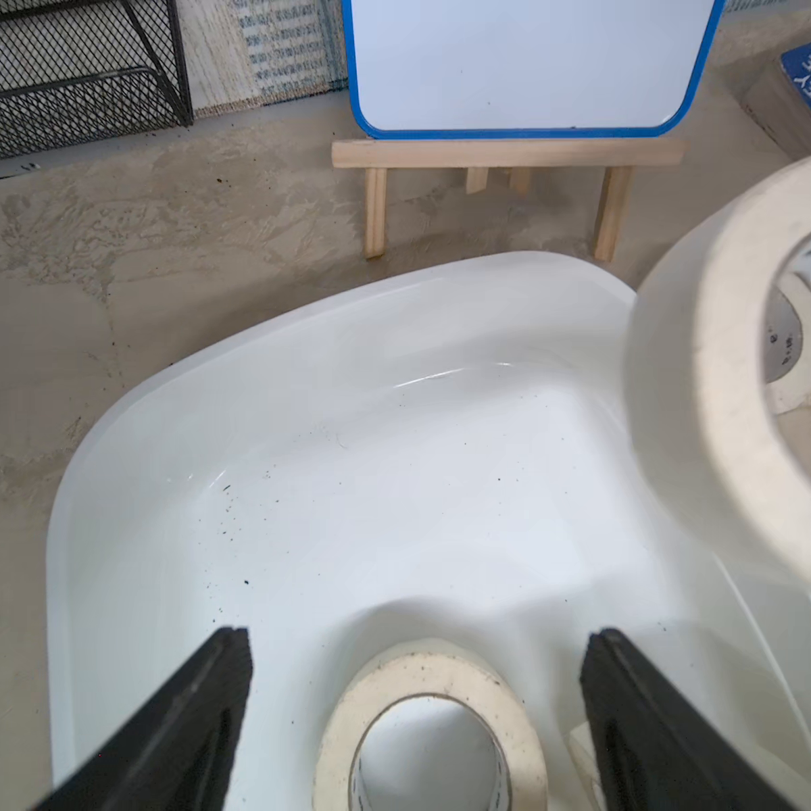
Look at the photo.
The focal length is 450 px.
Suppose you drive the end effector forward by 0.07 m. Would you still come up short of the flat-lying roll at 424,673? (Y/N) Y
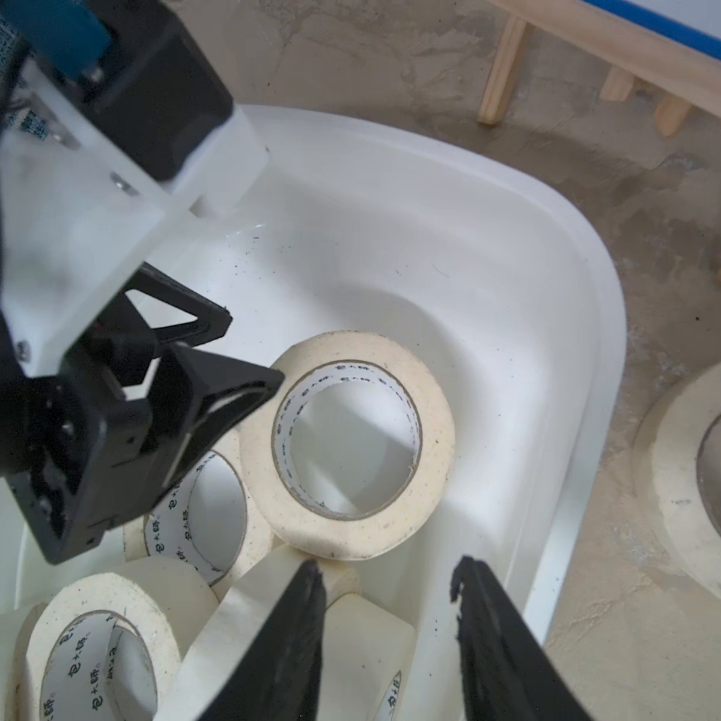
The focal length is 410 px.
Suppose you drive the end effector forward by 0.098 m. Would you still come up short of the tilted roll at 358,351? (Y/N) Y
